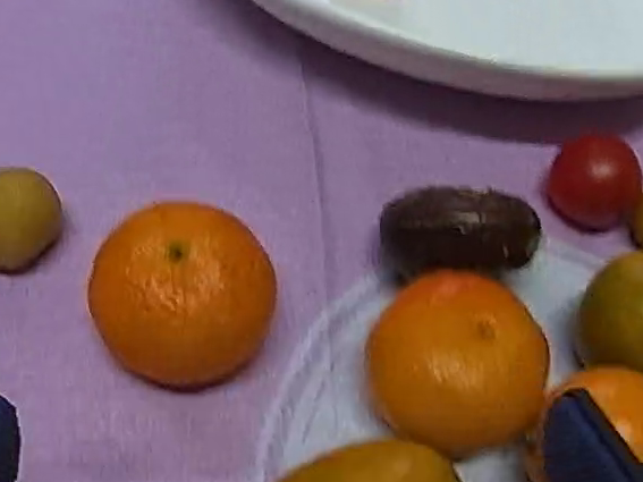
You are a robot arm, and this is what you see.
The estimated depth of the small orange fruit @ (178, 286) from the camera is 6 inches.
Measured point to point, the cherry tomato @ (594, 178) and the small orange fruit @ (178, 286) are 5 inches apart.
